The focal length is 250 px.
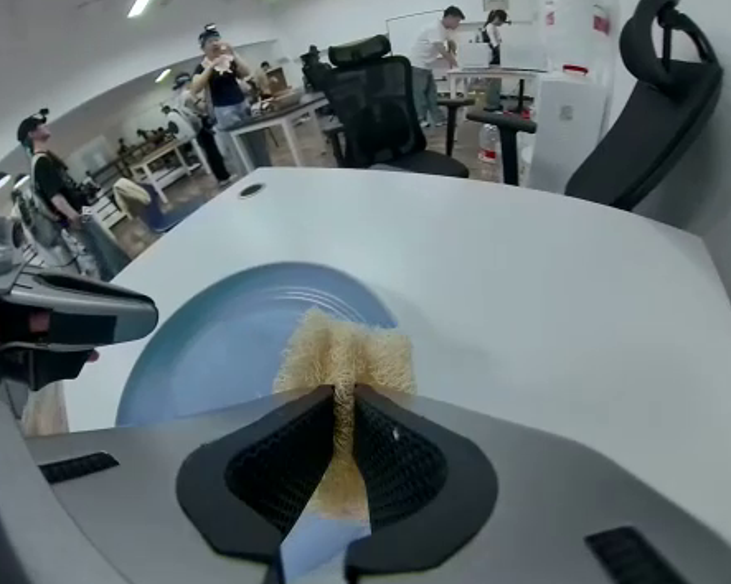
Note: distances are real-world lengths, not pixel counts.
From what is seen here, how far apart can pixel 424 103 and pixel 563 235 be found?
11.299 ft

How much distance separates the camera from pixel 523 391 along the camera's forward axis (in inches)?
6.35

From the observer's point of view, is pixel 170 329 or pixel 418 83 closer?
pixel 170 329

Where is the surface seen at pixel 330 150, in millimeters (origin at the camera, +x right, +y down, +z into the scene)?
(-427, -1815, 2888)

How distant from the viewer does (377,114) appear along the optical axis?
3.845ft

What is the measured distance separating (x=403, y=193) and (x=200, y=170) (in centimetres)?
505.9

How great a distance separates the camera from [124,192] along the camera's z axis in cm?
104.3

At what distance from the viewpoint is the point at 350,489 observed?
0.349 ft

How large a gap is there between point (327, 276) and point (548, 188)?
1.27 metres

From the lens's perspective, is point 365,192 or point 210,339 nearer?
point 210,339

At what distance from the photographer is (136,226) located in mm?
2623

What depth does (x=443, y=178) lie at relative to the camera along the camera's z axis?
14.54 inches

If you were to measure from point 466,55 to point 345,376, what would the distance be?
301.0 cm

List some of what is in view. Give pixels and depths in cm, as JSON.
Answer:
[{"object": "yellow sponge", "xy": [344, 345], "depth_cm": 13.0}]

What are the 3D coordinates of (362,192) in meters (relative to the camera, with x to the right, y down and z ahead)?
(-0.004, -0.160, 0.380)

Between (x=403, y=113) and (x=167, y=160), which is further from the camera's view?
(x=167, y=160)

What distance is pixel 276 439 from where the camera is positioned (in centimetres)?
6.6

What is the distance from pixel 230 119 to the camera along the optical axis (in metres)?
1.78
